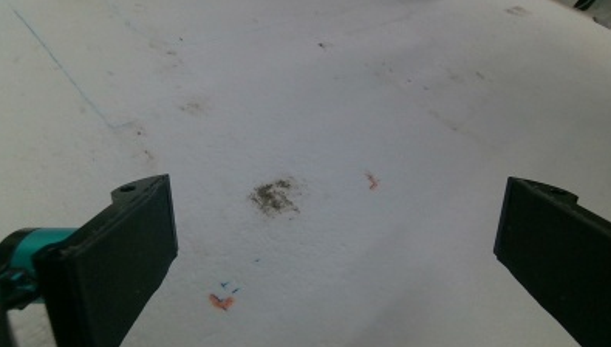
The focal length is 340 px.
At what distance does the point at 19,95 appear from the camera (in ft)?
0.551

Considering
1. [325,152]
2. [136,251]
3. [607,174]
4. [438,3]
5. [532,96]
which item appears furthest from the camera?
[438,3]

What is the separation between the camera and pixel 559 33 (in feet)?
1.432

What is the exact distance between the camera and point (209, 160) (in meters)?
0.169

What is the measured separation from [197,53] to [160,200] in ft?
0.545

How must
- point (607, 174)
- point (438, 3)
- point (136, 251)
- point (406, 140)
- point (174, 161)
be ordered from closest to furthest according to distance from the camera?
1. point (136, 251)
2. point (174, 161)
3. point (406, 140)
4. point (607, 174)
5. point (438, 3)

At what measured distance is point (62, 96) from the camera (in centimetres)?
17.4

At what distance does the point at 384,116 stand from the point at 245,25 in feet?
0.438

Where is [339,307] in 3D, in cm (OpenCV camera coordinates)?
(1.4, 5.4, 13.6)

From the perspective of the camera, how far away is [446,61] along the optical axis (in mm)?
305

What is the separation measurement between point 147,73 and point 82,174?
0.265 feet

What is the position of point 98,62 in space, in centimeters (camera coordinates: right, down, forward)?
(-12.4, -6.6, 19.7)

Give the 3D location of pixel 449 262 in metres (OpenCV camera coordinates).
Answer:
(0.069, 0.043, 0.162)

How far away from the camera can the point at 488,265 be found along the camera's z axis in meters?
0.166

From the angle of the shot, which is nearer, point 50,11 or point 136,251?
point 136,251

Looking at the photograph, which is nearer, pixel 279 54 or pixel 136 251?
pixel 136 251

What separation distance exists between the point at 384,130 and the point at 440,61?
0.133m

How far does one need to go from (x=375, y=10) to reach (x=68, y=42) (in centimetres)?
27.4

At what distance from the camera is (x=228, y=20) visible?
0.862ft

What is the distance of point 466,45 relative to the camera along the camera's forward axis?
33.9 centimetres

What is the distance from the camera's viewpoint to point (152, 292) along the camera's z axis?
0.083 m

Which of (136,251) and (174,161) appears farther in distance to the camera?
(174,161)

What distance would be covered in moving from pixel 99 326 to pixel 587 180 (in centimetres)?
29.1
